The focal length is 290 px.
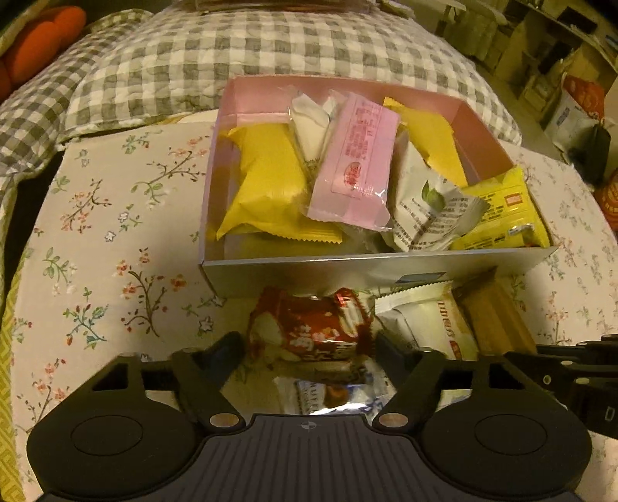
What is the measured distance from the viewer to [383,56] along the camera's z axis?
247mm

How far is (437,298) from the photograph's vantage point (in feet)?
0.576

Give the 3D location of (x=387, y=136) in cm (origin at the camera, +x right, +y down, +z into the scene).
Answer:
(4.3, -7.2, 14.5)

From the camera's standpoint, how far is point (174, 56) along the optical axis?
0.205m

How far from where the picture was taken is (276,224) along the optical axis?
0.533 feet

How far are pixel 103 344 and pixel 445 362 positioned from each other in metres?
0.188

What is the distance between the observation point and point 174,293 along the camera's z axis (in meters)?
0.168

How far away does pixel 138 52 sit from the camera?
0.198 m

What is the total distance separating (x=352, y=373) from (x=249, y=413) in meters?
0.061

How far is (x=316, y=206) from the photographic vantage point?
13.8 cm

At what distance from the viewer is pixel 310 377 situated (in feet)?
0.468

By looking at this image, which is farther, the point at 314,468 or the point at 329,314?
the point at 329,314

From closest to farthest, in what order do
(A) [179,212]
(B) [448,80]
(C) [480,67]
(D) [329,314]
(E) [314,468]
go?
(E) [314,468] < (D) [329,314] < (A) [179,212] < (B) [448,80] < (C) [480,67]

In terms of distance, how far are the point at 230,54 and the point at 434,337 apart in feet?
0.982

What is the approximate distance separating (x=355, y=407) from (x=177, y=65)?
31.9cm

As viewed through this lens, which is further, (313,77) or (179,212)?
(313,77)

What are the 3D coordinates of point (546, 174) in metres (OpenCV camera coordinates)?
(0.346, -0.135, 0.300)

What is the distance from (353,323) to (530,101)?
2.058 meters

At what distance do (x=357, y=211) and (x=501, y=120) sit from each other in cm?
33.7

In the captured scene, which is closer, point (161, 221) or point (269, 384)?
point (269, 384)

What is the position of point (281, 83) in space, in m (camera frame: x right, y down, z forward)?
(-0.027, -0.173, 0.232)

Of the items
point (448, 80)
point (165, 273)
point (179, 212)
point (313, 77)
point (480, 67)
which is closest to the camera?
point (165, 273)

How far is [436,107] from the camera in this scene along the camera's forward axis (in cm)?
26.4
